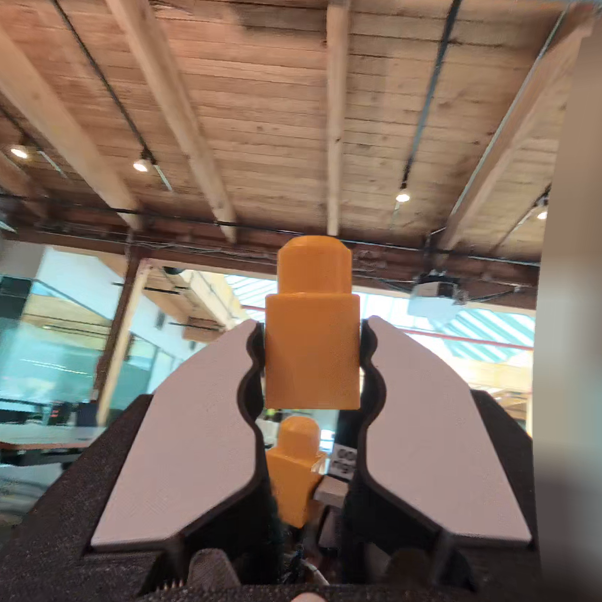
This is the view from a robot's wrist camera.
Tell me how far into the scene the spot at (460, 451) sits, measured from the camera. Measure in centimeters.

7.3 centimeters

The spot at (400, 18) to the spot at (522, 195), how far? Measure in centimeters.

194.3 centimeters

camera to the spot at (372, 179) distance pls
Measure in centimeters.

380.5 centimeters

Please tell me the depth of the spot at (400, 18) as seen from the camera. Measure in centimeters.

247.0 centimeters

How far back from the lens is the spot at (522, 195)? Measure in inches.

141.9 inches

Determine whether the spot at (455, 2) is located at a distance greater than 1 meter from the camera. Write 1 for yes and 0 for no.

1

